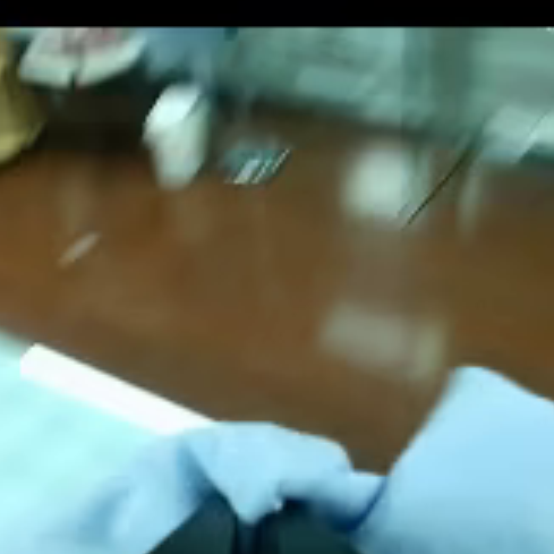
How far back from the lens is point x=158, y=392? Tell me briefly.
The estimated depth of point x=158, y=392 from the camera is 752mm.
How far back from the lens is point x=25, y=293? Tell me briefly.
The estimated depth of point x=25, y=293 from the camera is 892mm.
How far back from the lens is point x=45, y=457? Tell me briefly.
The estimated depth of point x=45, y=457 from the camera is 679mm.
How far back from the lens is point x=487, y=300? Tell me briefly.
The estimated depth of point x=487, y=300 from the camera is 842mm.
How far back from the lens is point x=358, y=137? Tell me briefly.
The estimated depth of point x=358, y=137 from the camera is 1160mm.
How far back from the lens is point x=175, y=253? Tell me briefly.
The estimated depth of point x=175, y=253 from the camera is 945mm.
